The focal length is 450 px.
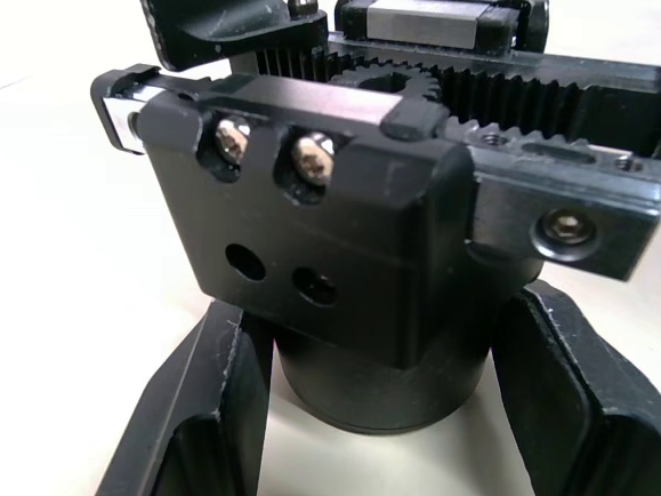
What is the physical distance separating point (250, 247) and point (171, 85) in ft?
0.09

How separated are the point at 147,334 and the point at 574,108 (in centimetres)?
10.3

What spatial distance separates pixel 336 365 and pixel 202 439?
23mm

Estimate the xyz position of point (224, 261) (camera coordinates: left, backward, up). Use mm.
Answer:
(15, -63, -2)

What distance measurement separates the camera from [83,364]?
10.7cm

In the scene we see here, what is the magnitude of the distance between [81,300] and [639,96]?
0.13 metres

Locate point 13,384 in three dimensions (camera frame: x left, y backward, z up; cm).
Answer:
(7.3, -10.4, -3.1)

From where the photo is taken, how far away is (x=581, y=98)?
60 mm

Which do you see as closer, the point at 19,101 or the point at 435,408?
the point at 435,408

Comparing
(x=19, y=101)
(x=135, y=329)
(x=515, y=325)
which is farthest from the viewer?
(x=19, y=101)

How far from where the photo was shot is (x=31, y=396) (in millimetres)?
101

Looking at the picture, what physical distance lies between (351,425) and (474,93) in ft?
0.21

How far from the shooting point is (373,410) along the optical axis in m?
0.08

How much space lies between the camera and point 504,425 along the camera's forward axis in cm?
9.2

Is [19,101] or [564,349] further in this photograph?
[19,101]

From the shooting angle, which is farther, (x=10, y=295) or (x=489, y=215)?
(x=10, y=295)

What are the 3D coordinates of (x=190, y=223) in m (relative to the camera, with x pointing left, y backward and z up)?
(0.019, -0.063, 0.003)

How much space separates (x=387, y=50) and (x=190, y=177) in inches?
1.50

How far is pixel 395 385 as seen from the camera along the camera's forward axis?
0.07m

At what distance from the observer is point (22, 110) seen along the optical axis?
21.8 centimetres

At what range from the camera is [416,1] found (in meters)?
0.07

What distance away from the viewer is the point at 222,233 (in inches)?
2.39

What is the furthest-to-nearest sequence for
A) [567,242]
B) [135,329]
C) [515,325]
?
[135,329], [515,325], [567,242]
